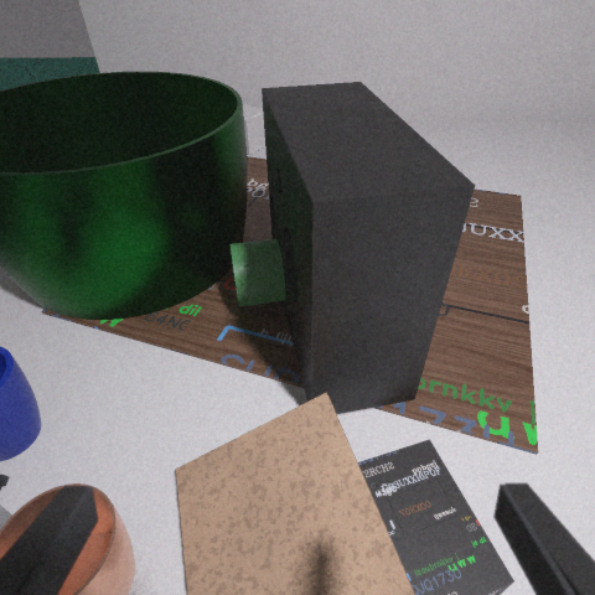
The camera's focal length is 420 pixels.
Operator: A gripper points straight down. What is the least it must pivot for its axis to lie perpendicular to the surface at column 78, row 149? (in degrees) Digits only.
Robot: 85
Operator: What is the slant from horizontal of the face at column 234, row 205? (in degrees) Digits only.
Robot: 85
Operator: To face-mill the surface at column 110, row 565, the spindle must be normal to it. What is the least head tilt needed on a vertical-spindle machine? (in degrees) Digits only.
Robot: 89
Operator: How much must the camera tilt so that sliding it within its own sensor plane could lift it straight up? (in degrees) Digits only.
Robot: 42
